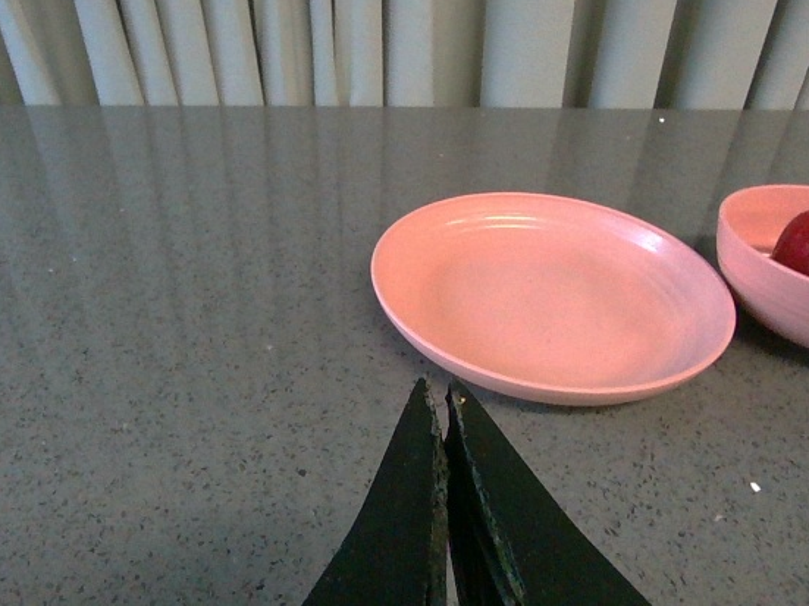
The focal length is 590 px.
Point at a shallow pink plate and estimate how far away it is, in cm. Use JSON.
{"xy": [548, 298], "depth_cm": 34.4}
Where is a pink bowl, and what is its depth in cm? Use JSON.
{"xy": [803, 308], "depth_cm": 27.8}
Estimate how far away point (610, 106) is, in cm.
69.2
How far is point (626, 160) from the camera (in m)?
0.554
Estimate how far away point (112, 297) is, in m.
0.356
